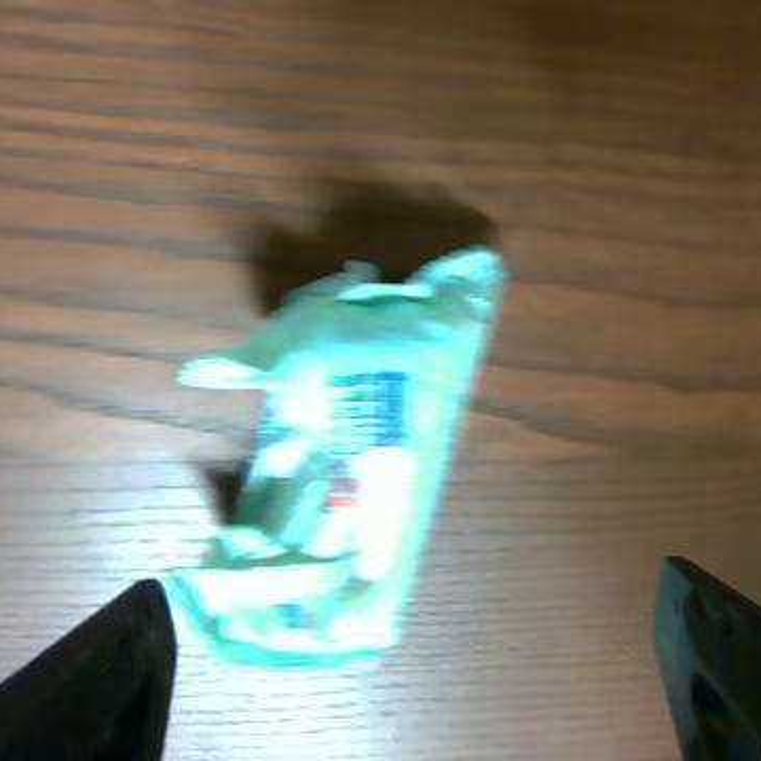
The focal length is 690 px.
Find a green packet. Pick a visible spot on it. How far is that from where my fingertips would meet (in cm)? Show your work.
Where the fingertips would meet: at (394, 629), depth ≈ 9.5 cm
Green packet: at (362, 358), depth ≈ 15.3 cm
Ahead = object depth - fingertip depth = 15.3 - 9.5 = 5.8 cm
Right of the fingertips ≈ -0.7 cm
Down from the fingertips ≈ -3.9 cm
Distance = √(ahead² + right² + down²) = √(5.8² + (-0.7)² + (-3.9)²) = 7.0 cm
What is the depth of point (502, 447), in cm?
20.6
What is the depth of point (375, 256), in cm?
18.7
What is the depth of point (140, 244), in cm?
18.0
